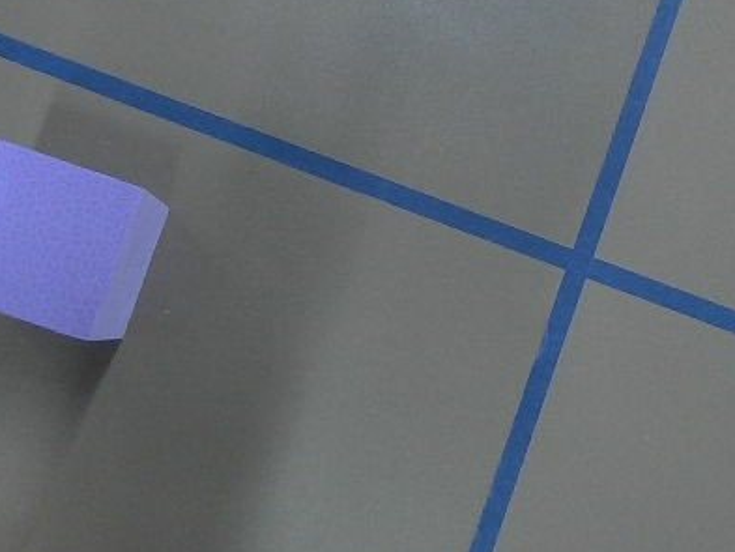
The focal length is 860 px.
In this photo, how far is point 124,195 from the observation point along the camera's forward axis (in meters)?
0.32

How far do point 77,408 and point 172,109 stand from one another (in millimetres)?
139

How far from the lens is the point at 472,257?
0.40 metres

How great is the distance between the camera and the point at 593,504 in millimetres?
395

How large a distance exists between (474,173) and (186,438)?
175 millimetres

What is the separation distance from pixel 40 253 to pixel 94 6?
13.2 centimetres

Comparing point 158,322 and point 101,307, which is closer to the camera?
point 101,307

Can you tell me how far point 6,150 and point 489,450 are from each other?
0.782 ft

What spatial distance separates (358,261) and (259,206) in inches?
2.01

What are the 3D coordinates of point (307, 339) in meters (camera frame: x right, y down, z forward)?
(-0.027, 0.028, 0.388)

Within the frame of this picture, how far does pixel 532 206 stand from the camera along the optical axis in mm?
397

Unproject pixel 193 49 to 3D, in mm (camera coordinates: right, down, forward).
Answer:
(-80, -104, 387)

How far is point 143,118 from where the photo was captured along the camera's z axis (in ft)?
1.26

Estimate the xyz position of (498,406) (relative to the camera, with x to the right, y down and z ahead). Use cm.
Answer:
(5.9, 5.8, 39.3)

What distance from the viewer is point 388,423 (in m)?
0.39

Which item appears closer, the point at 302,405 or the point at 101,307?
the point at 101,307

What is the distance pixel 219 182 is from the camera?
1.269 ft

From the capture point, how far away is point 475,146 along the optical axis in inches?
15.60

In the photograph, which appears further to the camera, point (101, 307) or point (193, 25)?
point (193, 25)

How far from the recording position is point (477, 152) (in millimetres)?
396

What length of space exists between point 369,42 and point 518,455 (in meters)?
0.20
